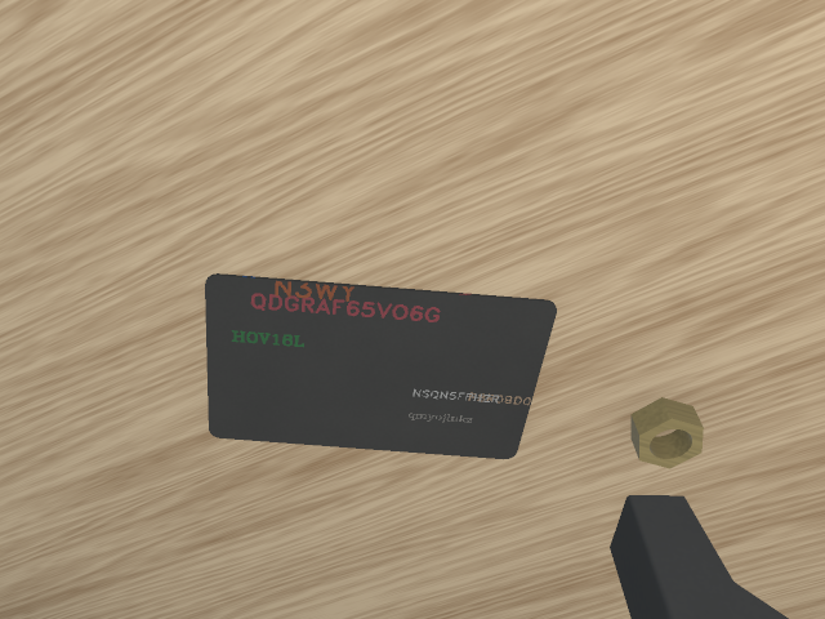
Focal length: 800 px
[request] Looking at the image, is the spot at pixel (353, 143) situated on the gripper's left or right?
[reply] Right
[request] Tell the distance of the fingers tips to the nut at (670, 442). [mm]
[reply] Roughly 135 mm
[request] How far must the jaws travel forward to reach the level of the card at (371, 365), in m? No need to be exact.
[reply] Roughly 0.08 m
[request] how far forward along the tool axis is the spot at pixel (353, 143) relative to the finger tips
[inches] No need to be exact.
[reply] Roughly 3 in
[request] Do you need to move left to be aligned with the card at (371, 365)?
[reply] No
